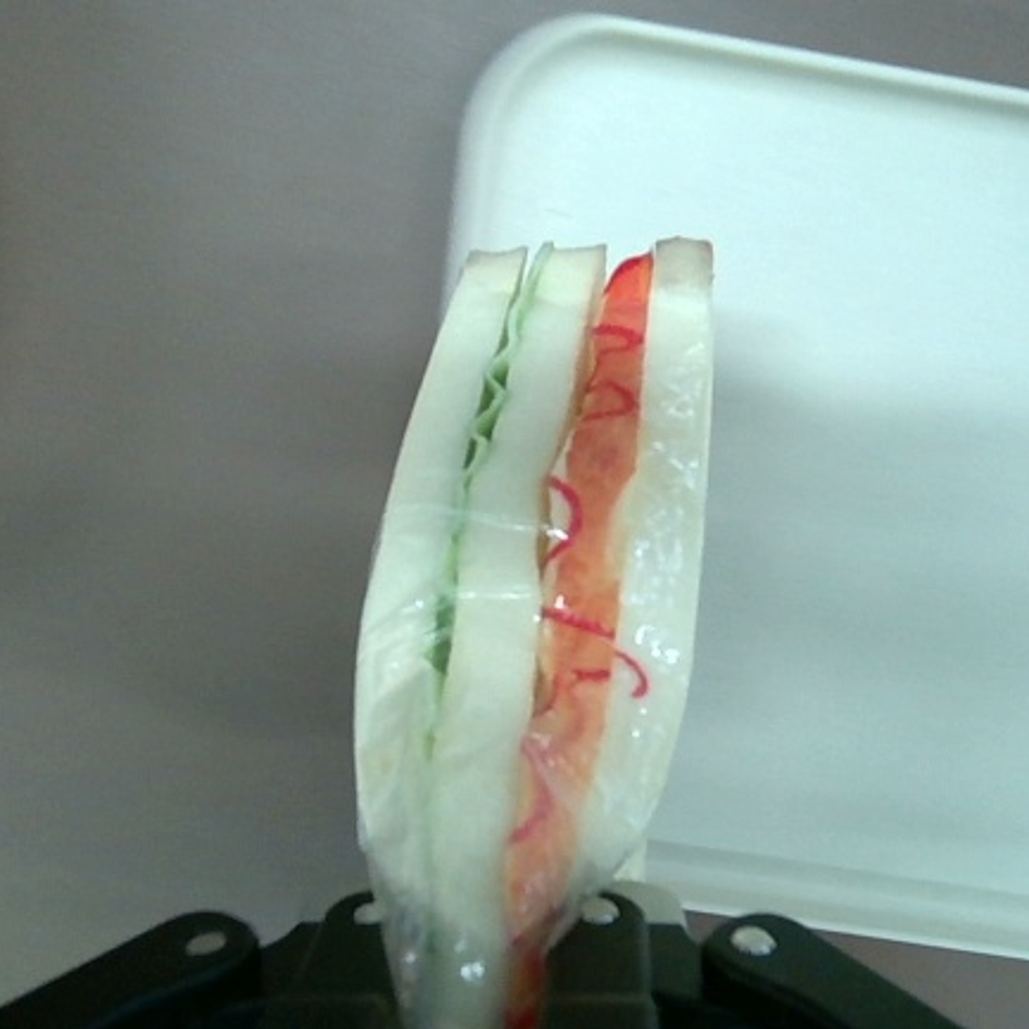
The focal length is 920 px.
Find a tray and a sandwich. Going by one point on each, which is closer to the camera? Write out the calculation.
Tray: pixel (1004, 488), depth ≈ 27.6 cm
Sandwich: pixel (540, 652), depth ≈ 12.5 cm
Depths: 12.5 < 27.6
Answer: sandwich
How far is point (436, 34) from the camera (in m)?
0.241
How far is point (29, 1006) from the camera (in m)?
0.099
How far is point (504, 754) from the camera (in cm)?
11.8
